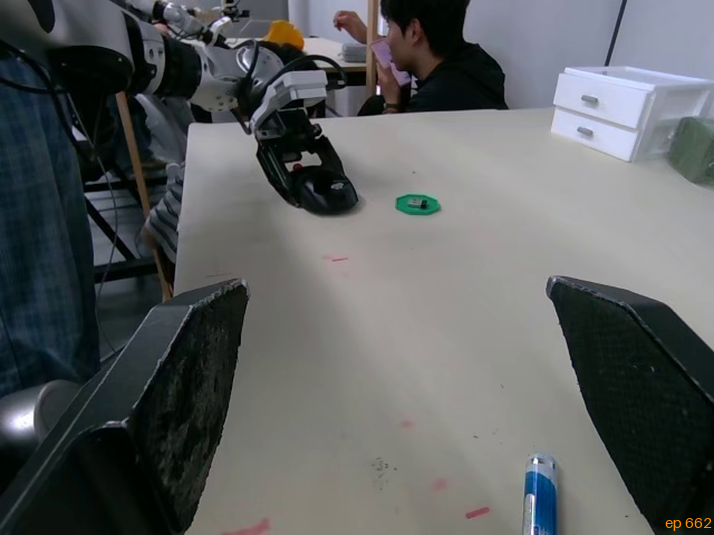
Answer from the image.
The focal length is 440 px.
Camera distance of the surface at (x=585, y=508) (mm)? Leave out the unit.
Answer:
190
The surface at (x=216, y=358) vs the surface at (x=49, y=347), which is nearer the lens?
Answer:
surface at (x=216, y=358)
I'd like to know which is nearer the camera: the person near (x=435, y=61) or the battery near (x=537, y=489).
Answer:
battery
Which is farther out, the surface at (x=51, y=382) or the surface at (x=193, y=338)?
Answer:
surface at (x=51, y=382)
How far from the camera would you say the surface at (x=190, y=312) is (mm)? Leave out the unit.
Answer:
71
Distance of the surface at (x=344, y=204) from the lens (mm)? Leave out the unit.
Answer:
452
